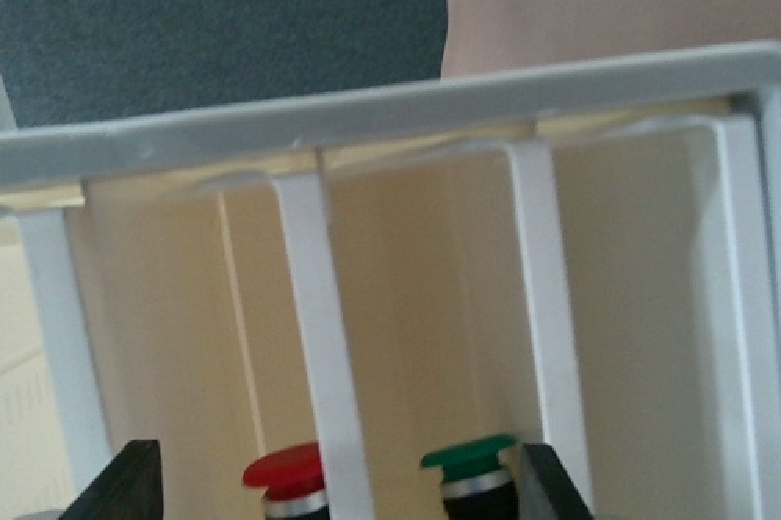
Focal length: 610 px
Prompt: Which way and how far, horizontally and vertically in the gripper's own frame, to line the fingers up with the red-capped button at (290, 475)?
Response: 2.1 cm to the left; 2.2 cm down

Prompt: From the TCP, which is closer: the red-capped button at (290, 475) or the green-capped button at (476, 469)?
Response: red-capped button

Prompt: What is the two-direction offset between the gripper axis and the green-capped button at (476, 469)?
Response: 4.7 cm to the right; 2.7 cm down

